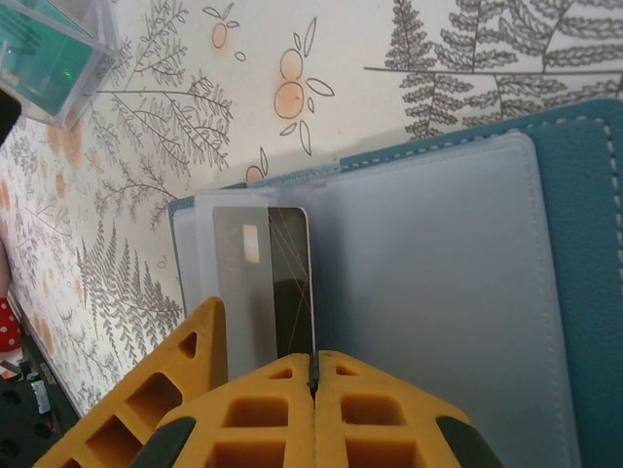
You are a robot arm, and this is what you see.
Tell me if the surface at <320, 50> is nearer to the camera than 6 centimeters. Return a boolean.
false
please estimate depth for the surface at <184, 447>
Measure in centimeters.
The surface at <184, 447> sits about 5.6 centimeters away.
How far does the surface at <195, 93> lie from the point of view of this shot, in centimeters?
It's roughly 15.0 centimeters from the lens.
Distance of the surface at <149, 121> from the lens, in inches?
I'd say 7.0 inches.
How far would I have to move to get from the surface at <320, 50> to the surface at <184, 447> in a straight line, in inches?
3.8 inches
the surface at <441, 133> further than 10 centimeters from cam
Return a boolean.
false
